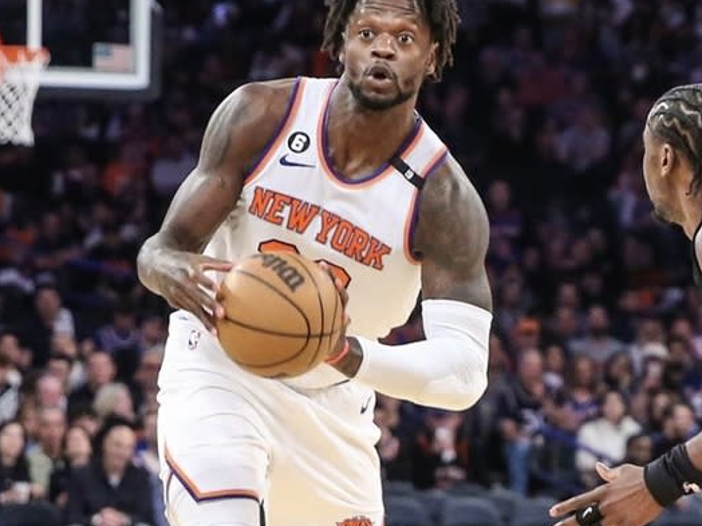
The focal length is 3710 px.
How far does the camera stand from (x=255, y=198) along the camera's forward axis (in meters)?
10.3

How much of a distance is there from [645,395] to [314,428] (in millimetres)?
15945

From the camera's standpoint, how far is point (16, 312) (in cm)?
2823

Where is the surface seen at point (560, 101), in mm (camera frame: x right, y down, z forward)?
(2091, -1617, 36997)

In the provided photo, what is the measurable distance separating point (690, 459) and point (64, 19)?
12.5 m

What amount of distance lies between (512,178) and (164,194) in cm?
449

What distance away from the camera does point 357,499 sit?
411 inches

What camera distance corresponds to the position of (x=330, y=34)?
10687mm

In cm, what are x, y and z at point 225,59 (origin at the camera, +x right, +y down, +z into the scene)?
(-122, -198, 3617)

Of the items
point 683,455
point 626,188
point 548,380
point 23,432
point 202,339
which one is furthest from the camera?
point 626,188

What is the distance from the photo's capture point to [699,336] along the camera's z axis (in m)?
30.3

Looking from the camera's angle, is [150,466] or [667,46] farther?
[667,46]

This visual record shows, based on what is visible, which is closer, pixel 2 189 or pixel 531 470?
pixel 531 470

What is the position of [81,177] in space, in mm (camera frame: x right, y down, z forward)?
(-2344, -744, 32315)

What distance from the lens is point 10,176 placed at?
3217cm

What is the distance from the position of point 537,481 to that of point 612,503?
54.0 ft

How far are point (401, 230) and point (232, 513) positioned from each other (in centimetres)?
114

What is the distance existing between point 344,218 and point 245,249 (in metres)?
0.32

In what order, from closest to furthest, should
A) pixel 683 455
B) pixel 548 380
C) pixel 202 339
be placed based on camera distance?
pixel 683 455, pixel 202 339, pixel 548 380

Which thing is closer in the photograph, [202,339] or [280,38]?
[202,339]

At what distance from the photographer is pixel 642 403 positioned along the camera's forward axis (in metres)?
25.9

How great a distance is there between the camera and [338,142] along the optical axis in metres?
10.4

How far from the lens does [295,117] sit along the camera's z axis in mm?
10458
